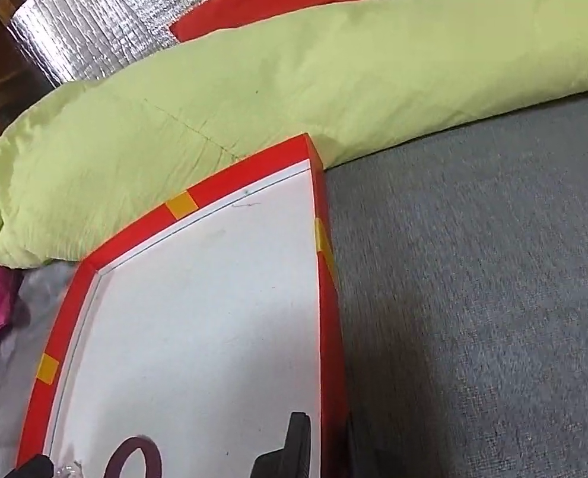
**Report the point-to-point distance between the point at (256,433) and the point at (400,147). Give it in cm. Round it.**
Approximately 22 centimeters.

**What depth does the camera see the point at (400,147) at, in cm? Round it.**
Approximately 27 centimeters.

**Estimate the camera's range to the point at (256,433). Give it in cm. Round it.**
Approximately 14 centimeters.

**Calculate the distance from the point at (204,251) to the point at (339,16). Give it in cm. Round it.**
Approximately 22 centimeters.

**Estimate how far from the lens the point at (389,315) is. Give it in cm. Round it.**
Approximately 16 centimeters.

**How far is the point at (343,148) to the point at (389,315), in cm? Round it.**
Approximately 15 centimeters.

